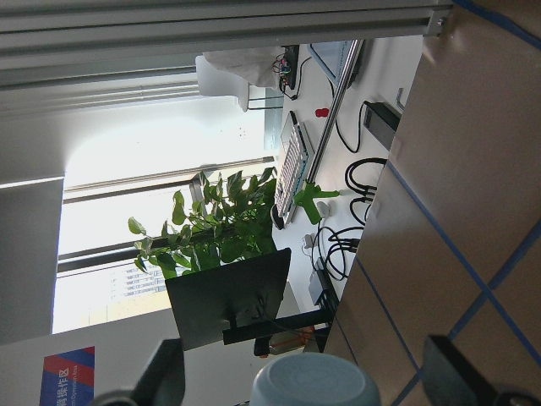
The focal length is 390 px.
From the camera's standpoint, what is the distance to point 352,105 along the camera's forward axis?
2.755 ft

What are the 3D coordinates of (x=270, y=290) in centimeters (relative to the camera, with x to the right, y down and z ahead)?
(-0.4, 24.6, 110.5)

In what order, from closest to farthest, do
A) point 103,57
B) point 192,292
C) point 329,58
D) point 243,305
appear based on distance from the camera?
1. point 103,57
2. point 329,58
3. point 192,292
4. point 243,305

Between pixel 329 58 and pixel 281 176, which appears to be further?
pixel 281 176

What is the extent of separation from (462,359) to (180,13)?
1.098 ft

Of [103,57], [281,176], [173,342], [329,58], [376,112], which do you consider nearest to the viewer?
[173,342]

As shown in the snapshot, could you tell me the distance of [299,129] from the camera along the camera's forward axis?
113.3cm

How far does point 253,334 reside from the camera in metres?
1.13

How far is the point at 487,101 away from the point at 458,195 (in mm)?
116

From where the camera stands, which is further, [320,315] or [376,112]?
[320,315]

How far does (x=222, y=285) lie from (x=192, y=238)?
213.7 cm

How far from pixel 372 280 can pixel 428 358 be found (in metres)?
0.60

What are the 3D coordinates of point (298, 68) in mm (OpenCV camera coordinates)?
(74, -376, 1104)

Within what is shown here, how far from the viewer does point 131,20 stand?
0.33m

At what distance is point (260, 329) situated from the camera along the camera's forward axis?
3.739 ft

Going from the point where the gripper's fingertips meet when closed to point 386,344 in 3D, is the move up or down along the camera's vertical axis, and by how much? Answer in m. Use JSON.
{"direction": "down", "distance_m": 0.199}

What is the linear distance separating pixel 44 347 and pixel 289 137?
218.0cm

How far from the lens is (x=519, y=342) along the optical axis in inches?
16.36

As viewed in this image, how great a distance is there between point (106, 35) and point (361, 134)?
1.918ft

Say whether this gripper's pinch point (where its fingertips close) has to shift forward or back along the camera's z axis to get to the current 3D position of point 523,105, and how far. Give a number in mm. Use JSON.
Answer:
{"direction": "forward", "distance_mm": 202}

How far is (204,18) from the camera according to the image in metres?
0.35

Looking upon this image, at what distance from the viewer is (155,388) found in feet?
0.36

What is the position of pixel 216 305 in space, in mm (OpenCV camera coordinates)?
(-151, 279, 1069)

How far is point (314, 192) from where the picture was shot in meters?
0.95

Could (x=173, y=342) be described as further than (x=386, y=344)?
No

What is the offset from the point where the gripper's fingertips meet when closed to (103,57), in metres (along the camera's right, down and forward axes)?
(-0.162, -0.187, 0.189)

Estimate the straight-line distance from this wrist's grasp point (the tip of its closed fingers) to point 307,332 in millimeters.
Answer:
1157
